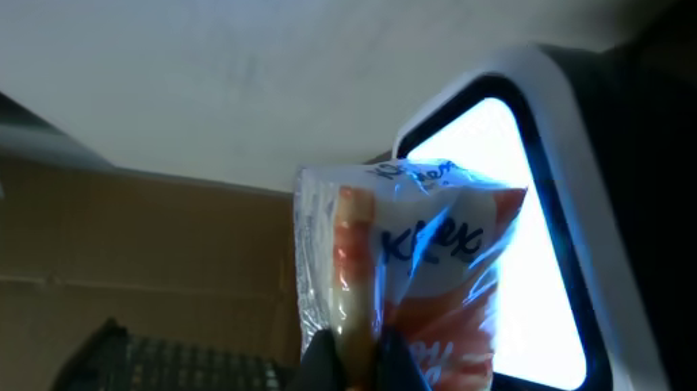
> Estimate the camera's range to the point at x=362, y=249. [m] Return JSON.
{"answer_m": 0.078}
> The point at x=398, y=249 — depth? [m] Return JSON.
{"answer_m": 0.083}
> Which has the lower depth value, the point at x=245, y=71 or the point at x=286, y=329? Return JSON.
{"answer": "point at x=245, y=71"}
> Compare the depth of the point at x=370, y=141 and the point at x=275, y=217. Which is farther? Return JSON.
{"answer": "point at x=275, y=217"}
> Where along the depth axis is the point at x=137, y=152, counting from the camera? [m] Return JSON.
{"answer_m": 0.661}
